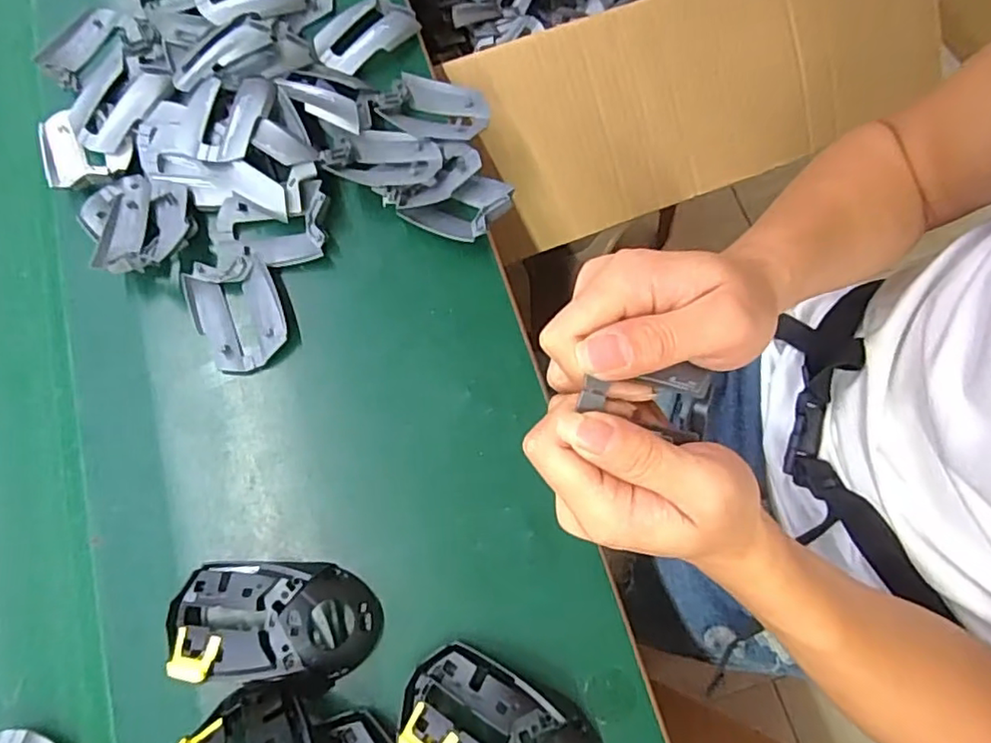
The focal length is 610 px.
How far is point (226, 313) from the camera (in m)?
0.407
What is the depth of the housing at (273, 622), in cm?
35.0
